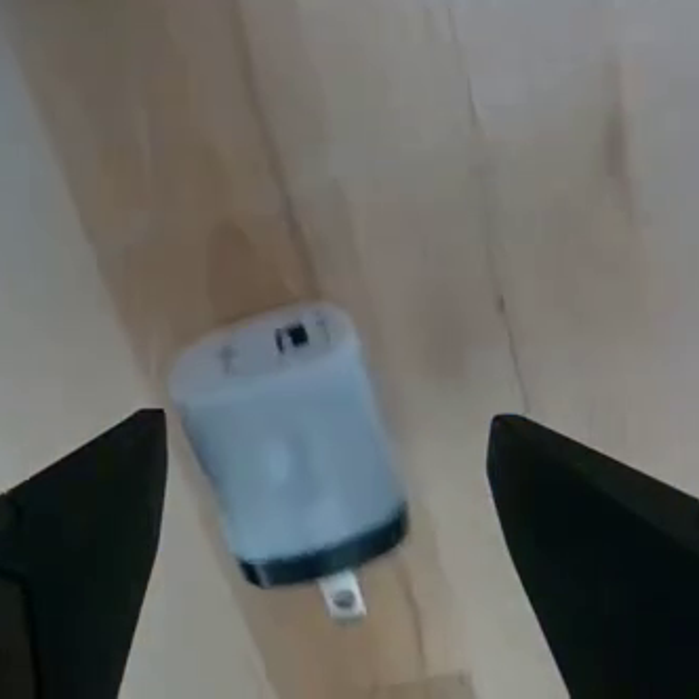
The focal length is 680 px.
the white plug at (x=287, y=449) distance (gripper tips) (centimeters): 1.5
